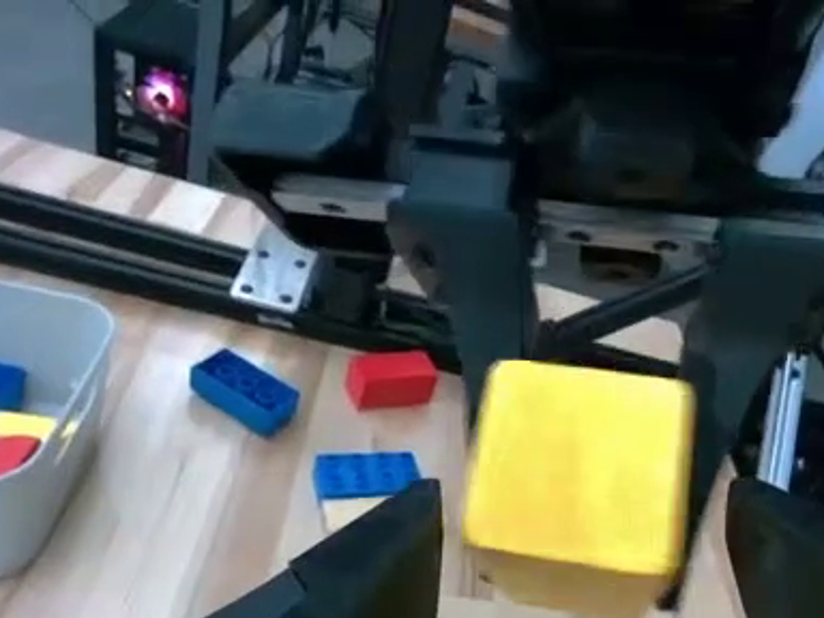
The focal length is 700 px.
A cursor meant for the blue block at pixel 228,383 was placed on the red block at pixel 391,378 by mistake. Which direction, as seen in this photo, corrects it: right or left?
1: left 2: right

1: left

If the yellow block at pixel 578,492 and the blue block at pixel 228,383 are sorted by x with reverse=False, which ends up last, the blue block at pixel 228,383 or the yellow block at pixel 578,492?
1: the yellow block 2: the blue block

1: the yellow block

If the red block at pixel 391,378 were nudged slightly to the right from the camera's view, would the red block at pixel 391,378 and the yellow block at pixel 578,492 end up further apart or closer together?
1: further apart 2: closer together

2: closer together

